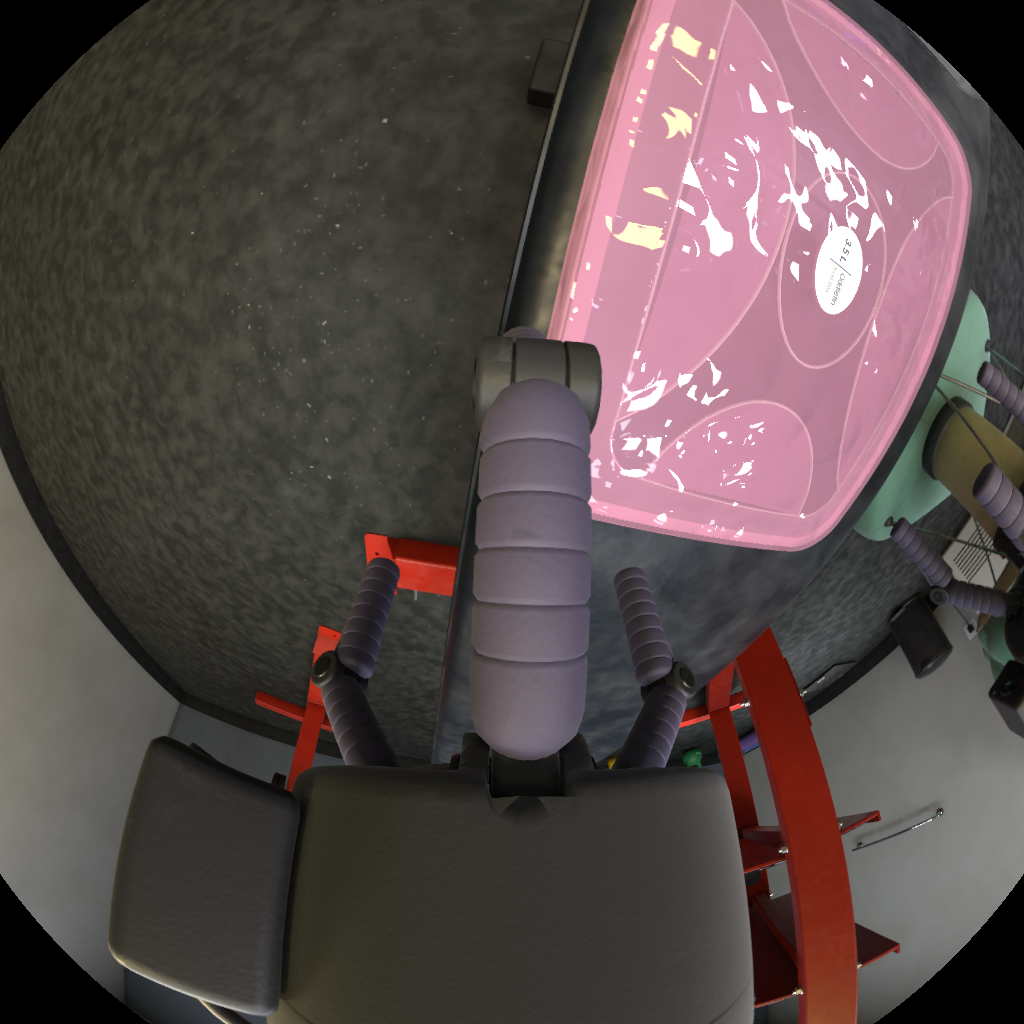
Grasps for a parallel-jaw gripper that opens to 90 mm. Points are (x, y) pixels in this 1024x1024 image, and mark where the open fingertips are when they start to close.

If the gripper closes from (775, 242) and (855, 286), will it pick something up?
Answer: Yes

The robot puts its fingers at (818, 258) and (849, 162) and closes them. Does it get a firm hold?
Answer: No

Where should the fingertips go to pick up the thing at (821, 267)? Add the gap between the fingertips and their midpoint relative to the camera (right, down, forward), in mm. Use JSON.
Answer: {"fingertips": [[784, 311], [849, 223]], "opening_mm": 55, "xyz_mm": [116, -93, 86]}

